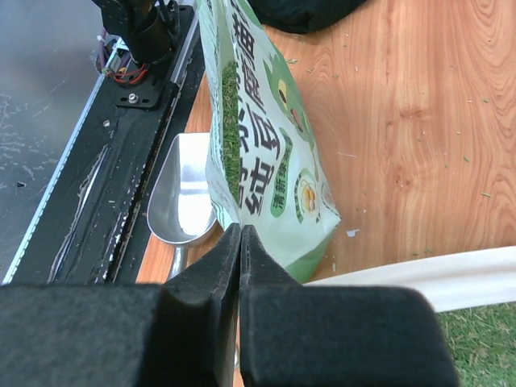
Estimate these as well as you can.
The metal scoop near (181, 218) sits 14.2 inches from the camera.
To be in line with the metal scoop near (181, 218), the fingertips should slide 3.1 inches left.
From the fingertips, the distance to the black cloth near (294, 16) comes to 14.8 inches.
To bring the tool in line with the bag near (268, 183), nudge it right.
